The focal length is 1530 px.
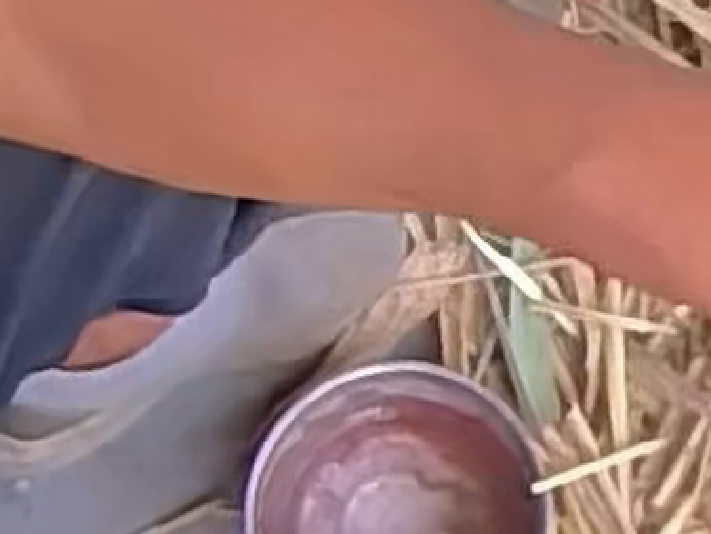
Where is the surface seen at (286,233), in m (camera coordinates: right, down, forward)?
(-0.039, -0.020, 0.903)

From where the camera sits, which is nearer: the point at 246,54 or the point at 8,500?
the point at 246,54

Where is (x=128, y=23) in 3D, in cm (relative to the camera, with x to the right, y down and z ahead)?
(-5.4, -5.9, 37.5)

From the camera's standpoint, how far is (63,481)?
91.7 cm

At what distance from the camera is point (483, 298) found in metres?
0.911

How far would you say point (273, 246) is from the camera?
0.901 metres

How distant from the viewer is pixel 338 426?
88.4cm

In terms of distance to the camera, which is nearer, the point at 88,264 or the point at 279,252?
the point at 88,264

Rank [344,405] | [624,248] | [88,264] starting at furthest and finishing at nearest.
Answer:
[344,405], [88,264], [624,248]

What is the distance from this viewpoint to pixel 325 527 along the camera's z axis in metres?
0.893

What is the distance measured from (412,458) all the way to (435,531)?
0.142ft

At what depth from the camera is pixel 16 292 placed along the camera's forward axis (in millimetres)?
502

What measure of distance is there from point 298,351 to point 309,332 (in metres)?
0.013

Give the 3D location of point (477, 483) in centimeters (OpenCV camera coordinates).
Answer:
(7.1, 12.5, 88.8)

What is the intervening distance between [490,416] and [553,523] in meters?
0.072

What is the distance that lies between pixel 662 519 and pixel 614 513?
2.7 centimetres

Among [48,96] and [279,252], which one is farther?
[279,252]

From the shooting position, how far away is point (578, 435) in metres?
0.852

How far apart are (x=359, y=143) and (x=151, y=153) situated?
6.0 cm

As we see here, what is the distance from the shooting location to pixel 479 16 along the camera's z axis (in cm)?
37.9

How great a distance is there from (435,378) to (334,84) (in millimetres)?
491

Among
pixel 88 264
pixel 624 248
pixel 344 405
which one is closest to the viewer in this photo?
pixel 624 248

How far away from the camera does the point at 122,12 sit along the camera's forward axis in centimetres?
37.4
